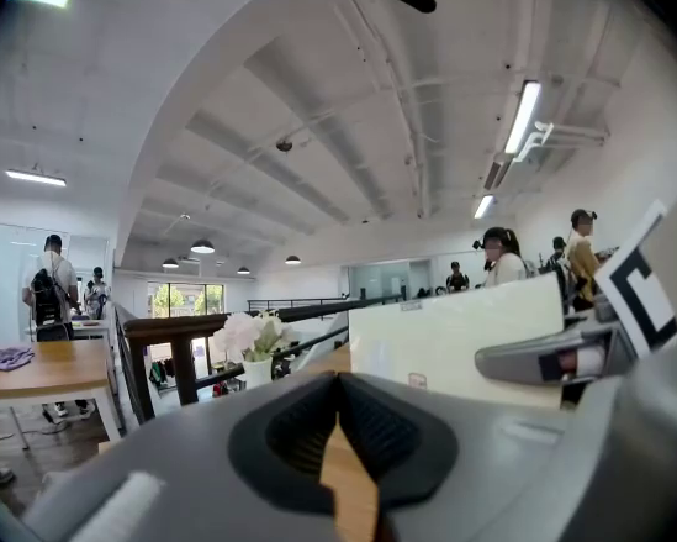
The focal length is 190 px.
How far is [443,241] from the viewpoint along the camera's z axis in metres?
5.211

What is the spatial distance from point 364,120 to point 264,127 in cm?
154.3

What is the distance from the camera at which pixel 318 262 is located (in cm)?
663.7

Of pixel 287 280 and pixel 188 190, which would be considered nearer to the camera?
pixel 188 190

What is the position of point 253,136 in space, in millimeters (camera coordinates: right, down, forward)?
(-1393, -2268, 2576)

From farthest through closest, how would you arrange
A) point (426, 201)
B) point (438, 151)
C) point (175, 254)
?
point (175, 254) → point (426, 201) → point (438, 151)

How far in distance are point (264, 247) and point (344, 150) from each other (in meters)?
5.307

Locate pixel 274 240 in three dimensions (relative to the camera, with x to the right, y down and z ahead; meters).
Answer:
(-2.409, -1.180, 6.758)

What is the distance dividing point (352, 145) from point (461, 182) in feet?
8.990

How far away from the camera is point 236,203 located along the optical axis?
4185 mm

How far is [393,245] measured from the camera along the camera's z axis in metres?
5.862

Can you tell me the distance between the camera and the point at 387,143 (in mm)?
2870

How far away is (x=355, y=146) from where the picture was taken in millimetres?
2960

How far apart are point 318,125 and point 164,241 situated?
6303mm

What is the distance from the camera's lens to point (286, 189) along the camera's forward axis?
4.227 meters

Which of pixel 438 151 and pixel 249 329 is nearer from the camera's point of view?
pixel 249 329

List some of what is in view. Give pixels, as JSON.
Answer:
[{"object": "box", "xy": [458, 341]}]

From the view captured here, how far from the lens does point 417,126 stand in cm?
226.3
